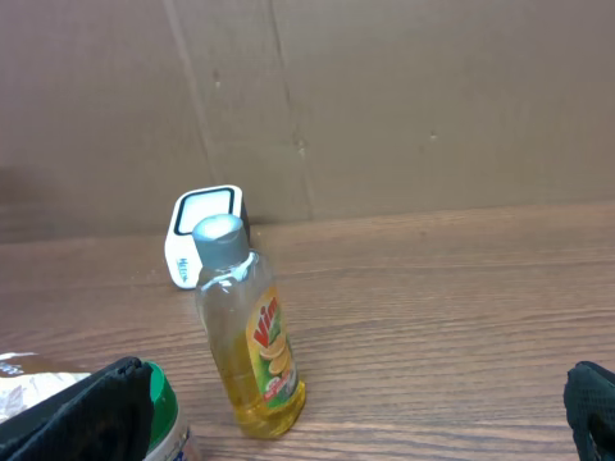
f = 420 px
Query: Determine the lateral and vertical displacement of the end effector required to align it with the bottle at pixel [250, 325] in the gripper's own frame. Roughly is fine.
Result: It's 0.08 m left and 0.10 m down in the gripper's frame.
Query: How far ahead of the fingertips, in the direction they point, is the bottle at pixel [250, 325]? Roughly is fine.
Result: About 0.14 m, forward only.
